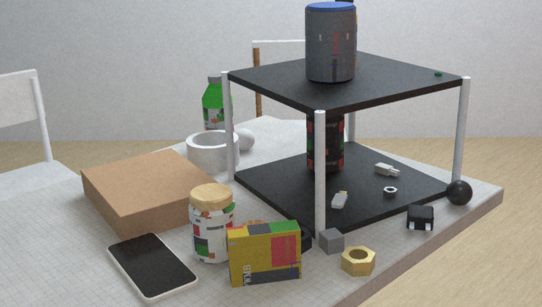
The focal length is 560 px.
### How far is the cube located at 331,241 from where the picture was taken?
Around 73.8 centimetres.

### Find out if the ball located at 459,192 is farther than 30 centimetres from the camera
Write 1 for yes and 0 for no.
1

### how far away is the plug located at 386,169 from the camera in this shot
I'd estimate 94.0 centimetres.

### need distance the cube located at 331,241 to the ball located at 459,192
roughly 23.4 centimetres

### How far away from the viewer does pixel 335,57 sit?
Somewhere near 79.9 centimetres.

